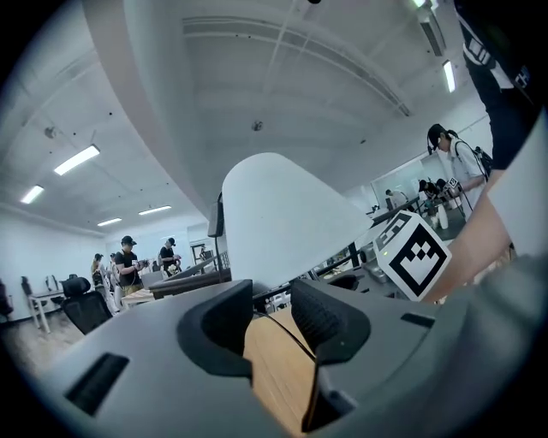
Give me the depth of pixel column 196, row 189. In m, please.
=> 2.072m.
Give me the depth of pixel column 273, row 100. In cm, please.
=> 207.9cm.
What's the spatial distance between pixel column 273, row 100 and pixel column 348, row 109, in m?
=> 1.995m.
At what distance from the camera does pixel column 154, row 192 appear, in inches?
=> 144.5in.
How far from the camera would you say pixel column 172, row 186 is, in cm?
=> 385.1cm.
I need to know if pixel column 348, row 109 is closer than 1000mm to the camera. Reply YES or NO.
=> NO.
